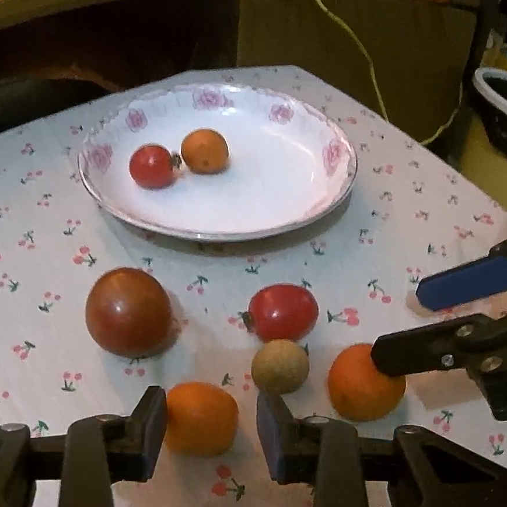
- Would a leftward swipe starting at the dark tomato near (x=128, y=311), as seen by the camera, head toward the red tomato near (x=283, y=311)?
- No
- To pass between the red tomato near (x=283, y=311) and the dark tomato near (x=128, y=311) without going around either, which side of the red tomato near (x=283, y=311) should the fingers skim past, left or right?
- Left
